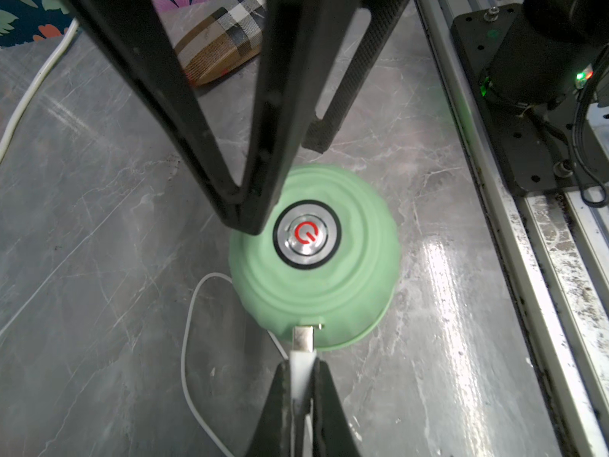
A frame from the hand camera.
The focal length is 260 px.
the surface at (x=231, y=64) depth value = 11.9 inches
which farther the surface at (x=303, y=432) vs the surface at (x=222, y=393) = the surface at (x=222, y=393)
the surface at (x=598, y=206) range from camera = 7.3 inches
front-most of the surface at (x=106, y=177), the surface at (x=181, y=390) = the surface at (x=181, y=390)
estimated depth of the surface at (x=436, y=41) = 11.1 inches
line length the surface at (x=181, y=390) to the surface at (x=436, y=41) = 15.9 inches
